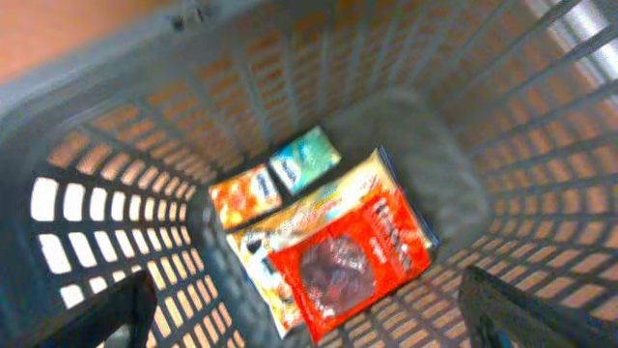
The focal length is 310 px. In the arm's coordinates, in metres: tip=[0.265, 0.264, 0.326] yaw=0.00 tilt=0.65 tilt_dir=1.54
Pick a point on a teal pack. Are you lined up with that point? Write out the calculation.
Teal pack: pixel (310, 156)
Where the gripper would land if it went straight down: (302, 249)
Gap right in the picture: about 0.009 m
Gap up in the picture: about 0.110 m
Picture right, in the arm's axes = (cos(yaw), sin(yaw)) = (cos(0.00), sin(0.00)) = (1.000, 0.000)
Picture up, in the arm's axes = (-sin(yaw), cos(yaw)) = (0.000, 1.000)
Move = gap right * picture right + gap up * picture up = 0.009 * (1.000, 0.000) + 0.110 * (0.000, 1.000) = (0.009, 0.110) m
Target = tip + move = (0.265, 0.264) + (0.009, 0.110) = (0.274, 0.374) m
Length of the move = sqrt(0.009^2 + 0.110^2) = 0.110 m
Lined up (within 0.02 m)? 0.110 >= 0.02, so no
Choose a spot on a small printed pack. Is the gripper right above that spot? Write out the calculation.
Small printed pack: pixel (363, 255)
Where the gripper would land if it went straight down: (302, 249)
Gap right in the picture: about 0.070 m
Gap up in the picture: about -0.007 m
Picture right, in the arm's axes = (cos(yaw), sin(yaw)) = (cos(0.00), sin(0.00)) = (1.000, 0.000)
Picture up, in the arm's axes = (-sin(yaw), cos(yaw)) = (0.000, 1.000)
Move = gap right * picture right + gap up * picture up = 0.070 * (1.000, 0.000) + (-0.007) * (0.000, 1.000) = (0.070, -0.007) m
Target = tip + move = (0.265, 0.264) + (0.070, -0.007) = (0.335, 0.257) m
Length of the move = sqrt(0.070^2 + (-0.007)^2) = 0.070 m
Lined up (within 0.02 m)? 0.070 >= 0.02, so no
